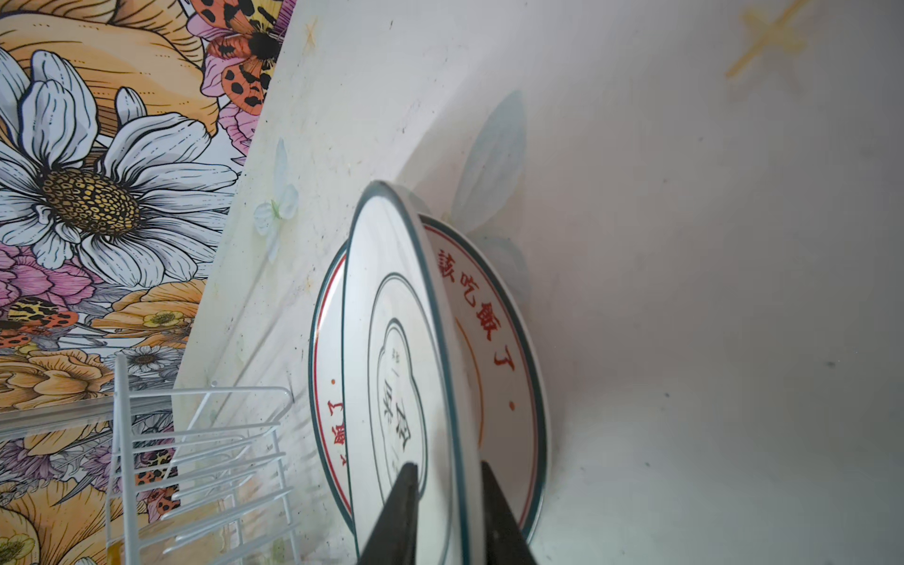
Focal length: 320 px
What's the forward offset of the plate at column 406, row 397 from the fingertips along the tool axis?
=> 3.3 cm
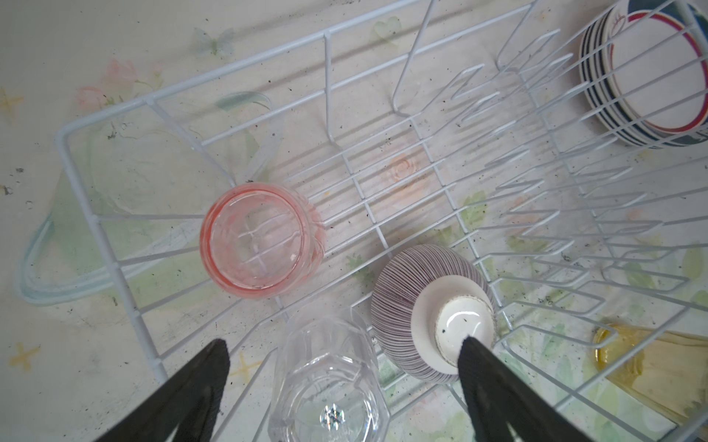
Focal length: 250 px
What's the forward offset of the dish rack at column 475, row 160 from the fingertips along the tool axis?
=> 21.9 cm
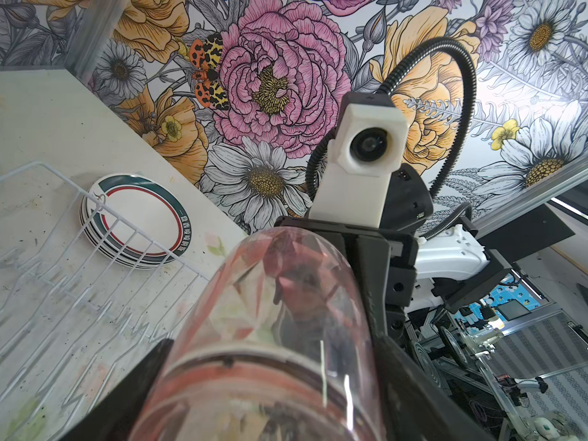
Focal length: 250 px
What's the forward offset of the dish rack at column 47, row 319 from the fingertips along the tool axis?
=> 15.6 cm
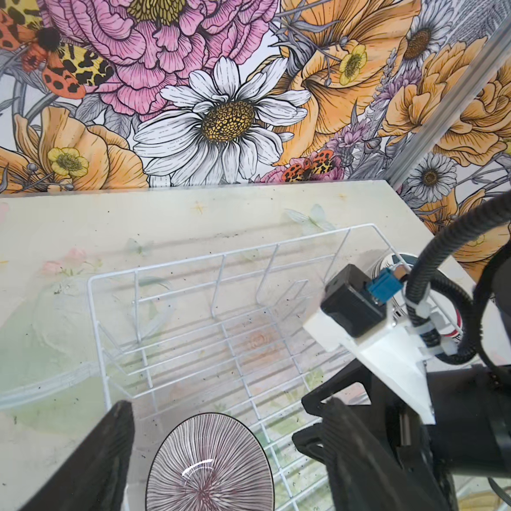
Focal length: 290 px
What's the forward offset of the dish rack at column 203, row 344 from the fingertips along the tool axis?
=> 25.3 cm
